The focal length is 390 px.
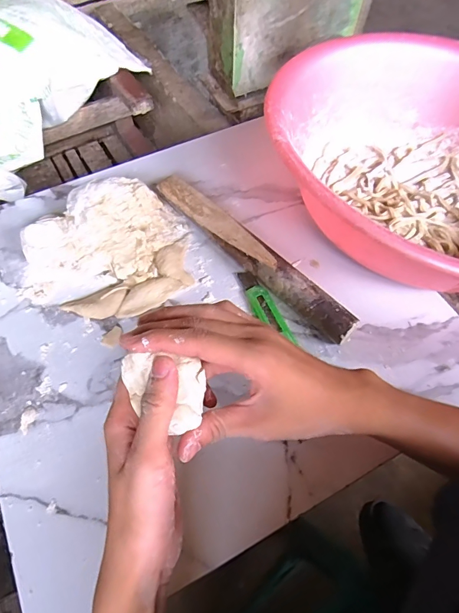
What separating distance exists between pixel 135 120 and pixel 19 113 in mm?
451

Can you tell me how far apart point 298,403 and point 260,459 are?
125 millimetres

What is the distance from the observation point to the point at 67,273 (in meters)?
0.46

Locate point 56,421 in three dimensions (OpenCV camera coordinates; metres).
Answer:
(-0.168, 0.112, 0.378)

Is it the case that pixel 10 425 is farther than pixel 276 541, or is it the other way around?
pixel 276 541

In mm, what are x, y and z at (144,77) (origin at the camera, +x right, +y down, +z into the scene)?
(-232, -622, 1056)

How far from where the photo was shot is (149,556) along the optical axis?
0.711 feet

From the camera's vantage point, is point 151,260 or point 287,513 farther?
point 151,260

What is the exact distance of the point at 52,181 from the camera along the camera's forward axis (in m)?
1.10

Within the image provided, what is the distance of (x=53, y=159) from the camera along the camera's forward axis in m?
1.12

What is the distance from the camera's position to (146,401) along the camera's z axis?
0.767ft

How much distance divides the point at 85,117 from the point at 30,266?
70.6 centimetres

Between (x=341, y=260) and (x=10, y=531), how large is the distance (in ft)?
1.40

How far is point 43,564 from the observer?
322 mm

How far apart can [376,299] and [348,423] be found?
211 millimetres

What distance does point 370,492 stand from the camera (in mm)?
1099

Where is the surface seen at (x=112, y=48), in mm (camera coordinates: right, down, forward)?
(-281, -618, 934)

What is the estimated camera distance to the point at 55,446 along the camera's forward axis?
0.37 m

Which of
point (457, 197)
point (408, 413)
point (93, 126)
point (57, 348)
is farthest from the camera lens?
point (93, 126)

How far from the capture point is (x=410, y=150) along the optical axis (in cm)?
59.0

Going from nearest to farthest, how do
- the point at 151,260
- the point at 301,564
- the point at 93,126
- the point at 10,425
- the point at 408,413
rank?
1. the point at 408,413
2. the point at 10,425
3. the point at 151,260
4. the point at 301,564
5. the point at 93,126

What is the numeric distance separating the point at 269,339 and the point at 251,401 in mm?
46

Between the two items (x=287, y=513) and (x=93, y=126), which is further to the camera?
(x=93, y=126)
